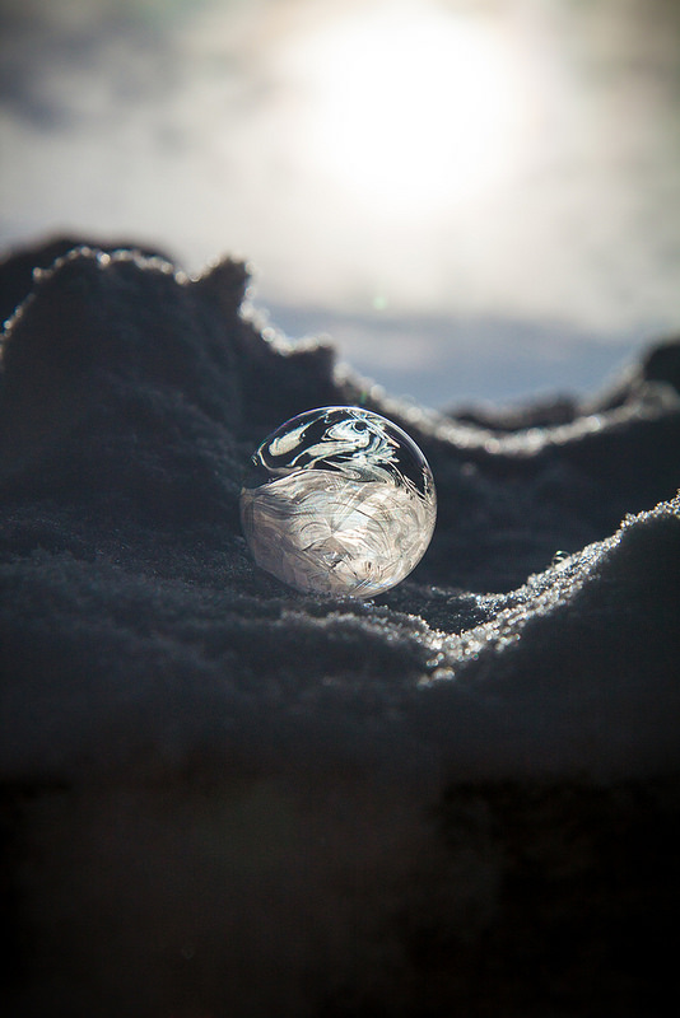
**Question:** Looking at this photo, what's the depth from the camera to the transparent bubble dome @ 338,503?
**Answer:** 16.8 centimetres

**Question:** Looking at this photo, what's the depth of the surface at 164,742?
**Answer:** 12.2 centimetres

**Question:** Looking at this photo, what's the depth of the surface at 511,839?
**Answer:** 11.8 centimetres

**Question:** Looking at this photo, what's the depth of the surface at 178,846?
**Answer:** 11.4 centimetres

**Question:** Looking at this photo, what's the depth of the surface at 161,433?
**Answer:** 21.0 centimetres

